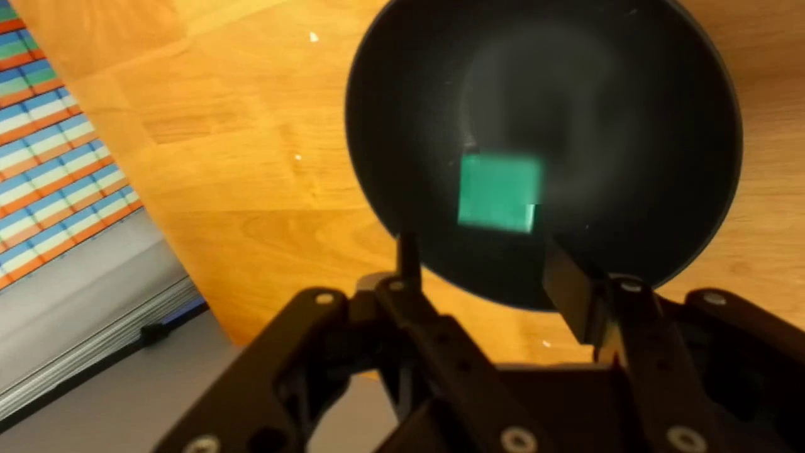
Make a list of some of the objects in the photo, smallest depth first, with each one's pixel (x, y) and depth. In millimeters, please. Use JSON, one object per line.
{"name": "black bowl", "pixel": [630, 109], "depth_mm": 232}
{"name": "green cube", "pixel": [498, 190], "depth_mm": 286}
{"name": "colorful striped rug", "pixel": [61, 186], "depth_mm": 662}

